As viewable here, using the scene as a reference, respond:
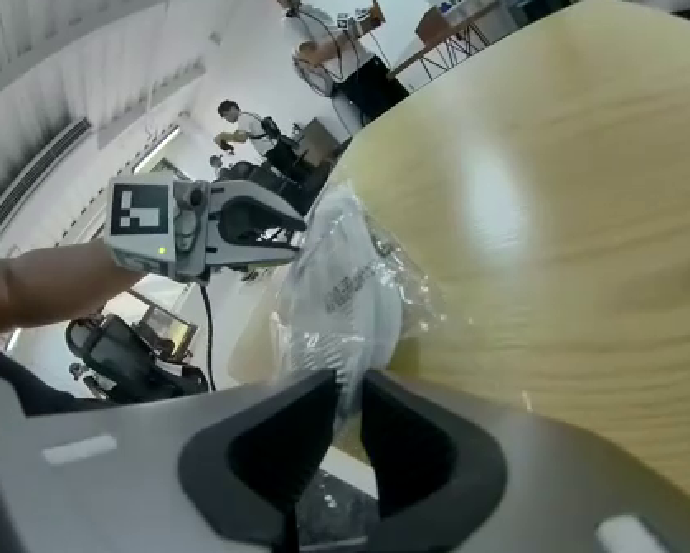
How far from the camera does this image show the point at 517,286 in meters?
0.117

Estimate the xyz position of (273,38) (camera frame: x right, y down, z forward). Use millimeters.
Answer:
(-971, -3035, 2334)

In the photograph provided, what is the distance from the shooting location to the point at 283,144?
7.389 ft

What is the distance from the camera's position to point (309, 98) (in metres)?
2.987

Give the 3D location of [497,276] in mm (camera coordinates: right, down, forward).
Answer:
(86, 2, 129)

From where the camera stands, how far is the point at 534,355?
0.095m

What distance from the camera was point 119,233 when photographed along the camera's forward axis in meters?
0.170

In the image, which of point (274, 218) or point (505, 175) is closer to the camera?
point (505, 175)

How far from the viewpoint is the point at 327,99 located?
2.941m

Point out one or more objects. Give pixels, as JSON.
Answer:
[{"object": "crinkled bag", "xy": [339, 281]}]

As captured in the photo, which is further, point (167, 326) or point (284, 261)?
point (167, 326)

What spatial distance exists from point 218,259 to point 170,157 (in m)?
5.243

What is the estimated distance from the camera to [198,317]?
3501 mm

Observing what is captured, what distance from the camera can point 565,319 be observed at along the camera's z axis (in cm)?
9.1

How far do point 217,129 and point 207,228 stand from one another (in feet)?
16.506

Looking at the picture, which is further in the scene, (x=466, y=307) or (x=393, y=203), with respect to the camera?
(x=393, y=203)

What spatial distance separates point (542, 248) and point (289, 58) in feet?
12.535

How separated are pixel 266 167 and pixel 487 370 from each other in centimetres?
259.3
